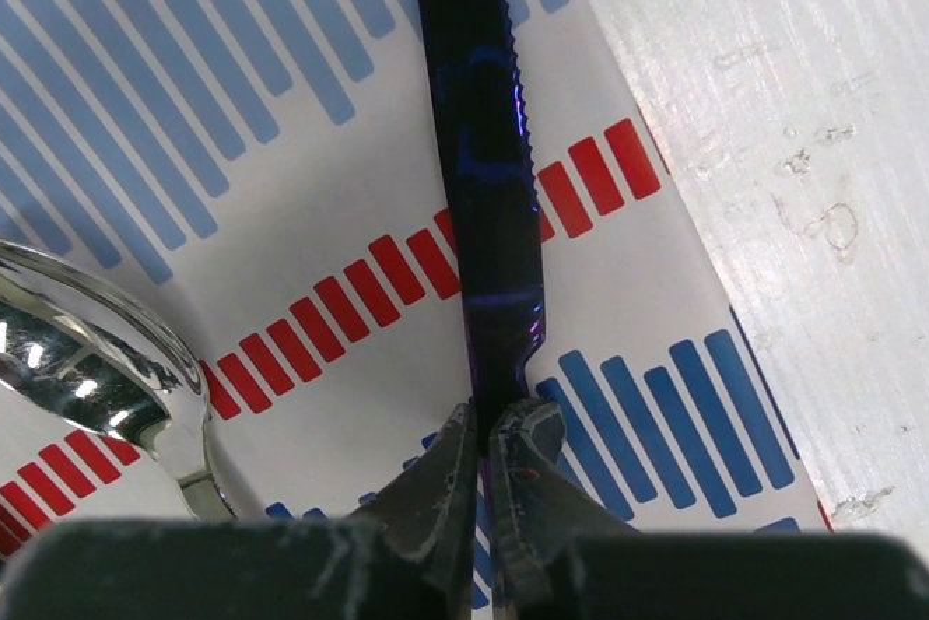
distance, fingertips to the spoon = 95 mm
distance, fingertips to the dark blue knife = 56 mm
